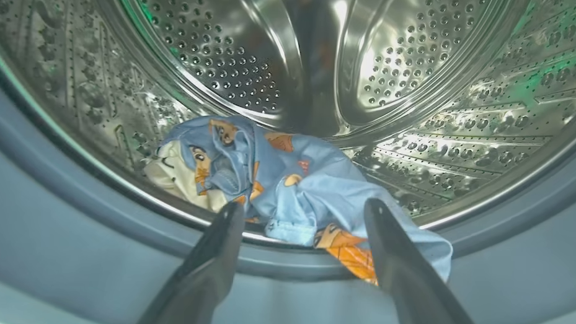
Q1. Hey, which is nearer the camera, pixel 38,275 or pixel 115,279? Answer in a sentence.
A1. Pixel 38,275 is closest.

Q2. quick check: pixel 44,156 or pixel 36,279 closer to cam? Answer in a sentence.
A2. Pixel 36,279 is closest.

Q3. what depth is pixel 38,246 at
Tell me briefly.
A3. Estimated at 5.4 inches.

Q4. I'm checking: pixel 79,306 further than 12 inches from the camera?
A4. No.

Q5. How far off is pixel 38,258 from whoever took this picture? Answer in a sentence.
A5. It's about 5.3 inches away.

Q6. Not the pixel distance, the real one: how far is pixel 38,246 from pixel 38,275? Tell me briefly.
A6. Around 0.5 inches.

